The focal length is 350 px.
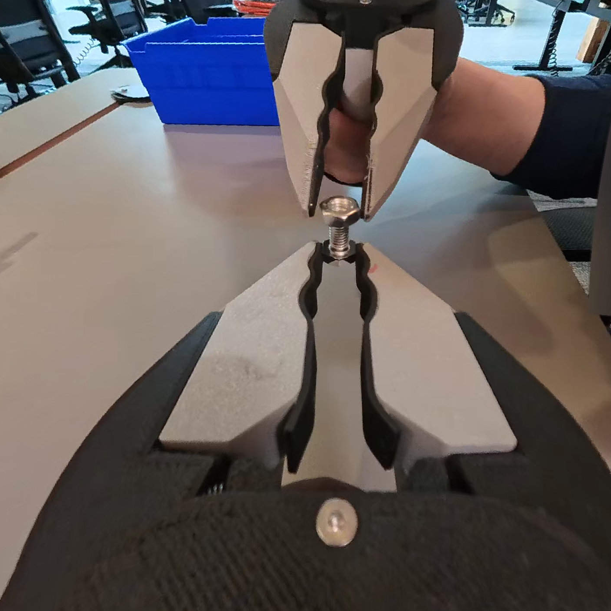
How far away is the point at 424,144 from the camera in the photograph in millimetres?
418

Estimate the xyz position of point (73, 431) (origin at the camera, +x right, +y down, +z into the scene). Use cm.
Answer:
(-12.2, 6.5, 20.8)

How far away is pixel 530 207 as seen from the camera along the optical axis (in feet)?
1.02

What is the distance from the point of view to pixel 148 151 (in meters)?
0.46

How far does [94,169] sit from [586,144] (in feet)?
1.66

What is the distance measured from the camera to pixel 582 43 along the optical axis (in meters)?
3.03

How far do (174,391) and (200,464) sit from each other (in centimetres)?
1.9

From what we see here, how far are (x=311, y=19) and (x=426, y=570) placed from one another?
0.20 m

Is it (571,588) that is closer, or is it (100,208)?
(571,588)

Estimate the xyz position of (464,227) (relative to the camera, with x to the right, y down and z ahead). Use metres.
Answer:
(0.144, -0.072, 0.298)

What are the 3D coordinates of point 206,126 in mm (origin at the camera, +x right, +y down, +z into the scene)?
(-140, -262, 505)

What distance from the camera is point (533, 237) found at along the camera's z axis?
0.28 m

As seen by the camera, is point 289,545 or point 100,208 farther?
point 100,208

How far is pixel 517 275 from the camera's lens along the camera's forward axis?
253mm

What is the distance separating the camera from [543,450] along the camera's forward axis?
0.06 meters

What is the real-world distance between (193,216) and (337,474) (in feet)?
0.87

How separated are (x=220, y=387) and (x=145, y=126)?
56.4 cm

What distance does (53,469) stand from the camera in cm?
19.5

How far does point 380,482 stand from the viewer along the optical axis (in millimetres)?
172

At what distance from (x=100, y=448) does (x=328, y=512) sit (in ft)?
0.14
